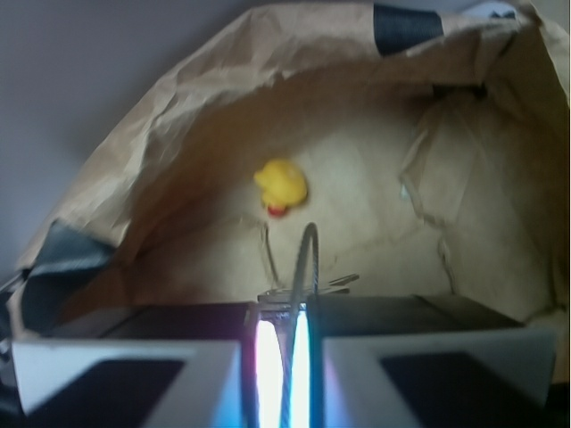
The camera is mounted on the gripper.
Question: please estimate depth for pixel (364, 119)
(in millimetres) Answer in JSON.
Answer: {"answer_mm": 188}

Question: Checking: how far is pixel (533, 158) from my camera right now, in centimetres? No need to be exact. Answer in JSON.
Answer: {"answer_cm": 16}

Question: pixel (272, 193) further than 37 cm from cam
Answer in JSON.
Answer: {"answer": false}

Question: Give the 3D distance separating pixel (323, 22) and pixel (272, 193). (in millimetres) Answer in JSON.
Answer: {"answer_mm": 98}

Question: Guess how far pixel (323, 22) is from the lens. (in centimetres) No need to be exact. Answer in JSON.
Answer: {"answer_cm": 10}

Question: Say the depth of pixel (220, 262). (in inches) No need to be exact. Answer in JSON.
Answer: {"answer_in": 8}

